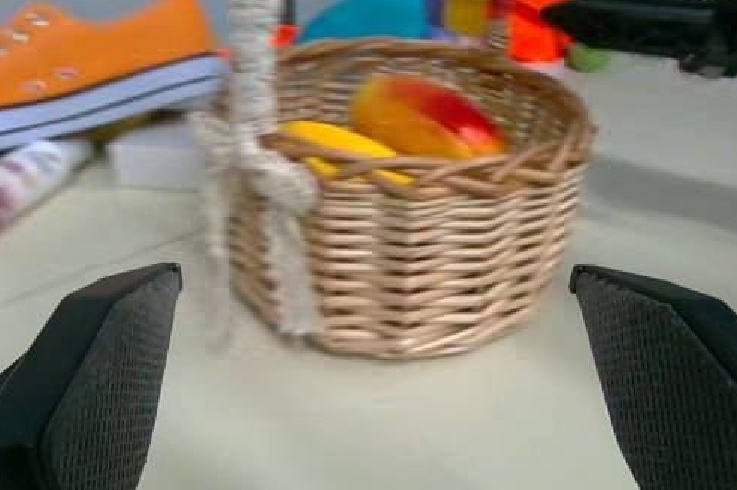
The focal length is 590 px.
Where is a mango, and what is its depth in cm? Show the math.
Pixel: (411, 114)
Endpoints: (350, 109), (493, 123)
Size in the image = √((493 - 350)² + (123 - 109)²) = 144 px
Physical size ≈ 8.0 cm
Distance = focal length × physical size / size in the image = 590 × 8.0 / 144 = 32.8 cm
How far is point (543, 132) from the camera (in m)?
0.324
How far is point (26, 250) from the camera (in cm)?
36.0
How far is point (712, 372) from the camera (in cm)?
6.7
